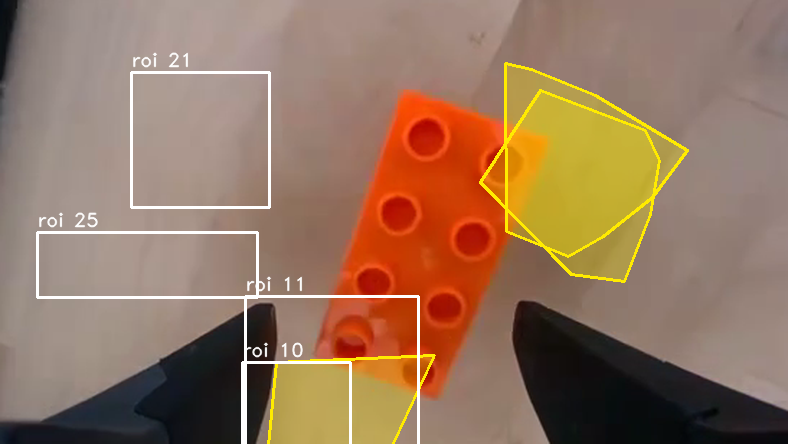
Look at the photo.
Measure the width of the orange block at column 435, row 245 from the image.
Somewhere near 2.9cm.
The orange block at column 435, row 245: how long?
Looks like 6.0cm.
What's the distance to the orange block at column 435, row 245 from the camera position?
9.5cm, roughly.
